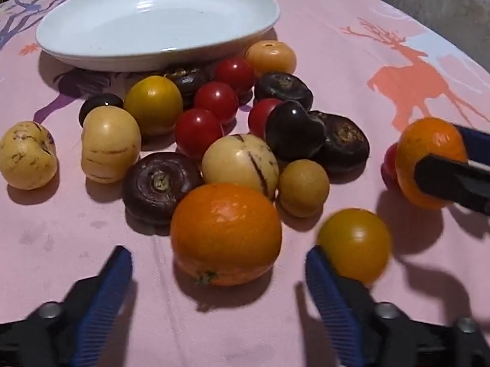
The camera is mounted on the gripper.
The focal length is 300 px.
When painting this scene from back to front, would the cherry tomato at pixel (x=215, y=97) be painted before the orange at pixel (x=226, y=229)? -> Yes
If this image were mirrored left-to-right, would the cherry tomato at pixel (x=215, y=97) then be to the left or right of the speckled yellow round fruit at pixel (x=26, y=152)? -> Left
Between the claim that the speckled yellow round fruit at pixel (x=26, y=152) is further left than the cherry tomato at pixel (x=215, y=97) and the claim that the cherry tomato at pixel (x=215, y=97) is further left than the speckled yellow round fruit at pixel (x=26, y=152), which is correct, the first claim or the second claim? -> The first claim
If every pixel's x were replaced by width minus x, which side would the white dish at pixel (x=147, y=23) land on, left or right? -> Right
